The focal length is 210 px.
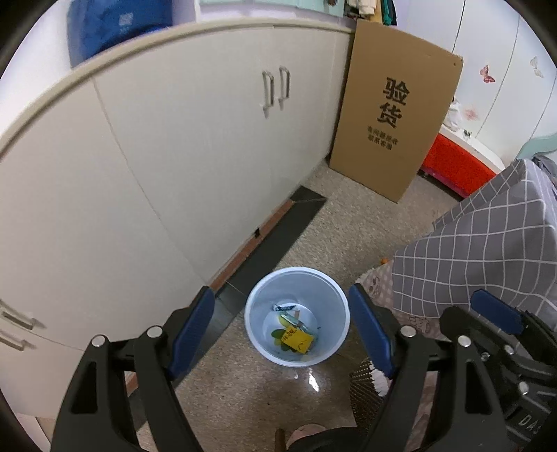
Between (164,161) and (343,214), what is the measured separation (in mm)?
812

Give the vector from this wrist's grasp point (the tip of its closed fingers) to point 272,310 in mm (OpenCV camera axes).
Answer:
(-25, 225, 551)

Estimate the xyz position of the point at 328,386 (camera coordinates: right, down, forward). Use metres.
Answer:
(0.163, 0.519, 0.572)

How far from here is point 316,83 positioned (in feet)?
1.91

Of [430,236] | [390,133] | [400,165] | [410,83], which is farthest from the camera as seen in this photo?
[400,165]

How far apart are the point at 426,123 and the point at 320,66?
0.49 m

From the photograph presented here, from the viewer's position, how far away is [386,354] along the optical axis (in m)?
0.06

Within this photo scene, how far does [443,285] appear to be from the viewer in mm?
262

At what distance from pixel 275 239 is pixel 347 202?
407 mm

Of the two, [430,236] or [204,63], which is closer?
[204,63]

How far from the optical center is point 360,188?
1060 mm

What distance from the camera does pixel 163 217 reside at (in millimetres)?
384

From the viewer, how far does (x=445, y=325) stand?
0.08m

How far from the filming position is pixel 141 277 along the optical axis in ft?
1.30

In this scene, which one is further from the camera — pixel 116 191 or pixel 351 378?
pixel 351 378

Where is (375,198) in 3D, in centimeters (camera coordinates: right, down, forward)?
(49.4, -17.7, 102.8)

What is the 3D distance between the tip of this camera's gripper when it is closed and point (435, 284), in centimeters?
30.7

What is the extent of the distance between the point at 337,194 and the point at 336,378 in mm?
819

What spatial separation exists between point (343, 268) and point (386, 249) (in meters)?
0.23

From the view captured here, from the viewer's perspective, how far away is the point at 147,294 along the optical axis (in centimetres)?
43.6

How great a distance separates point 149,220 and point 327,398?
0.73 metres

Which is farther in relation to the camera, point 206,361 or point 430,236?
point 206,361

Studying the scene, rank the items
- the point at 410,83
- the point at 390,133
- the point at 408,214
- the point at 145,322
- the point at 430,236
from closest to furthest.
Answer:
the point at 430,236 → the point at 145,322 → the point at 410,83 → the point at 390,133 → the point at 408,214

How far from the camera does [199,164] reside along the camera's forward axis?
0.40 m

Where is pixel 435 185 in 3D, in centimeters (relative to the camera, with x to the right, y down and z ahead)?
(103.0, -31.2, 112.4)

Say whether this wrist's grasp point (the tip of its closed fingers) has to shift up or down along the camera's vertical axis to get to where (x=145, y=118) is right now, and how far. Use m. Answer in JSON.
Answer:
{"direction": "up", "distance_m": 0.205}

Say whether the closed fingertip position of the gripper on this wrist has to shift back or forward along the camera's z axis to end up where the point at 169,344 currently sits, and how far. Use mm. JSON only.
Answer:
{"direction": "back", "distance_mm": 65}
